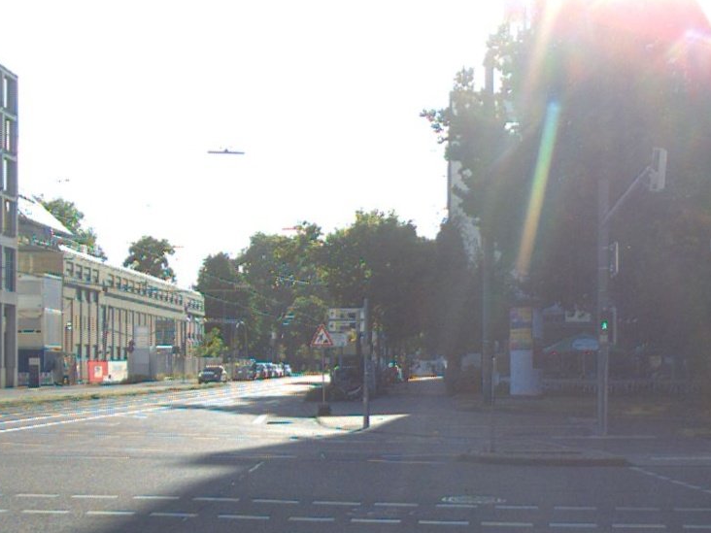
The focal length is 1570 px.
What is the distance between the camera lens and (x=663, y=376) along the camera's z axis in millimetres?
71362

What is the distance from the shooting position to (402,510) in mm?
17392

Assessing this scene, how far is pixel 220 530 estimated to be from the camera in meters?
15.1

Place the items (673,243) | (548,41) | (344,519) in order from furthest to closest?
(548,41) > (673,243) > (344,519)

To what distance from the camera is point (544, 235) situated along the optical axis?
5132cm

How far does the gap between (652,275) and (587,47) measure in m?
11.5

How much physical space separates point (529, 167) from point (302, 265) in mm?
32459

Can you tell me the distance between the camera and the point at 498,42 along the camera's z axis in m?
51.6

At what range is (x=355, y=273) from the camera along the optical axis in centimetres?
7786

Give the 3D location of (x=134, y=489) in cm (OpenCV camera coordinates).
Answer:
(-269, 261, 1933)

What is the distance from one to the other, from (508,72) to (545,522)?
122ft

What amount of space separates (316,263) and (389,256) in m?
5.29

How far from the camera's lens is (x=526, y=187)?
47.0 m

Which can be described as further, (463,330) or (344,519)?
(463,330)

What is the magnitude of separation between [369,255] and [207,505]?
193 feet

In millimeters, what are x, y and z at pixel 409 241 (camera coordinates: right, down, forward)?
(2678, -1171, 77587)

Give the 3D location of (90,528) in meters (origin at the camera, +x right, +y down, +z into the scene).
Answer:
(-2.51, 2.38, 15.02)

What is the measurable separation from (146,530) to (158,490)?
4.14 meters

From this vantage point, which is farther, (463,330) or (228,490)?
(463,330)

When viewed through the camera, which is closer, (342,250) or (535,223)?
(535,223)

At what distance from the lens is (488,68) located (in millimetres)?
56130

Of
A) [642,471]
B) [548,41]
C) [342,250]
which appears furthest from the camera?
[342,250]

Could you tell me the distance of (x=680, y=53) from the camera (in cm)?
4407
